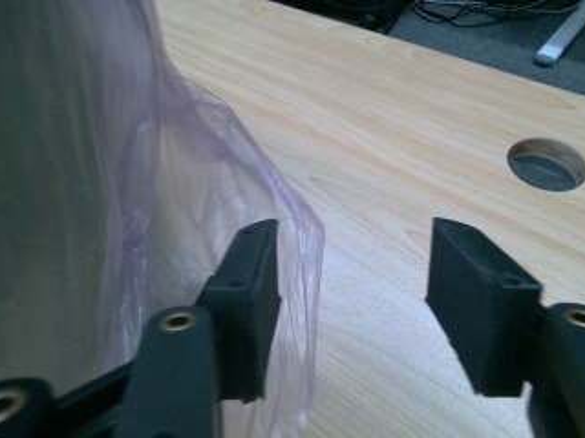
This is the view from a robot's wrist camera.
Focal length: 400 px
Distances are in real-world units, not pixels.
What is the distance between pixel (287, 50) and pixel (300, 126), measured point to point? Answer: 11.1 cm.
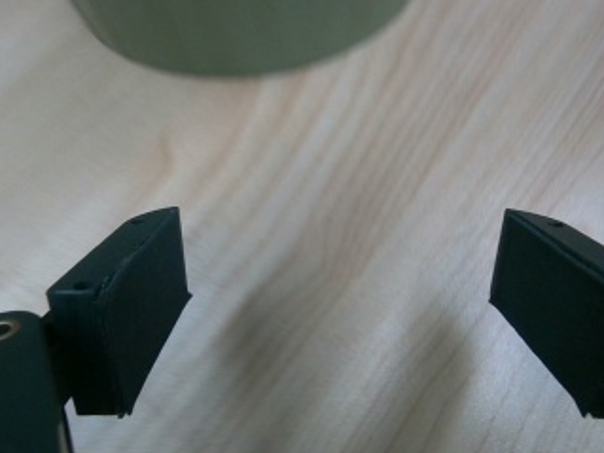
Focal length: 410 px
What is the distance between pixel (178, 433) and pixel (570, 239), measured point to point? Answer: 10.2 cm.
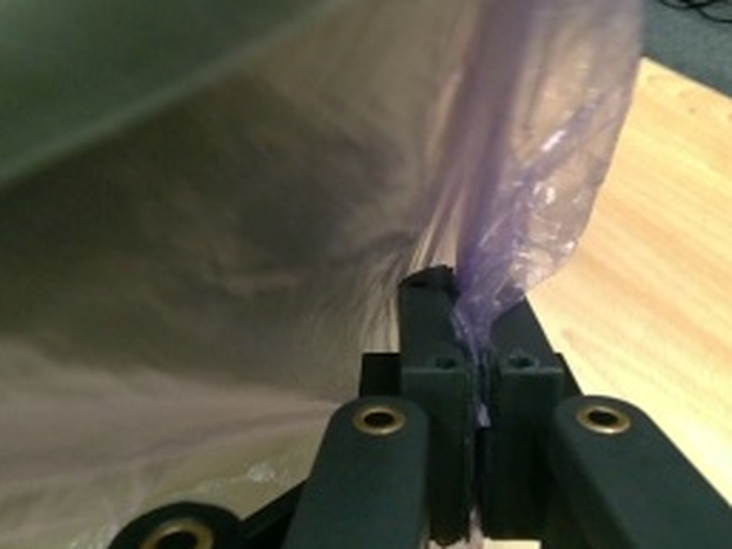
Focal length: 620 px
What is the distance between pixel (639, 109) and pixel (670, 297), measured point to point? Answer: 12.1 cm.
